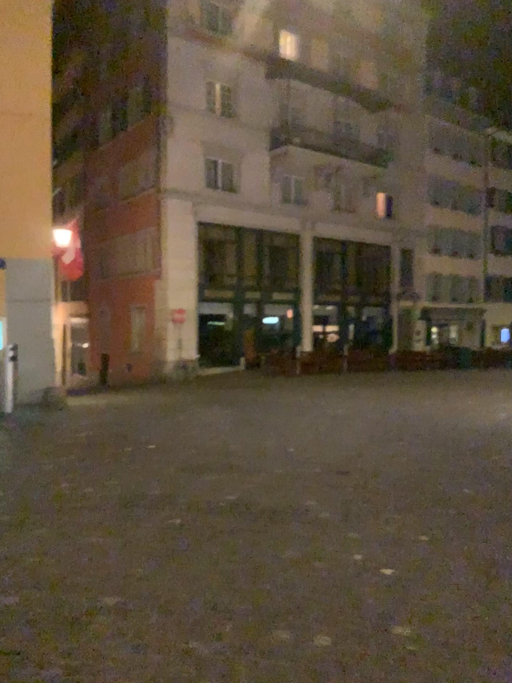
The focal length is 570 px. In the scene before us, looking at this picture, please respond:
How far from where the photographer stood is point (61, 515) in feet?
15.1

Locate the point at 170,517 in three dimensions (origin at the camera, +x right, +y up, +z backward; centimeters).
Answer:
(-67, -145, -454)

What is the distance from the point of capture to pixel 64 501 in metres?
4.91

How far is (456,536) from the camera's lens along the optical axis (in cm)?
420

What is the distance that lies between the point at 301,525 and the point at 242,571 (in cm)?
89

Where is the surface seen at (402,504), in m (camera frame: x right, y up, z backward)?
(1.24, -1.43, -4.82)

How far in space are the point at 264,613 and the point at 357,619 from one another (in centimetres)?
50

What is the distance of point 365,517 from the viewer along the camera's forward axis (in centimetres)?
455

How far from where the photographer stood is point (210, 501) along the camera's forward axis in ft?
16.0

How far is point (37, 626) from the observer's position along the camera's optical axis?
2.98 metres

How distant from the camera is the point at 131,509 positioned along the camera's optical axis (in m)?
4.72

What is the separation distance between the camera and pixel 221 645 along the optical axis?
9.23 ft

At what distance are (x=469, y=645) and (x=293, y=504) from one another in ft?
6.92

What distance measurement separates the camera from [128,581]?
347 cm

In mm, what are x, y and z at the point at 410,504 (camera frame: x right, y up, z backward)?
(1309, -1429, -4824)
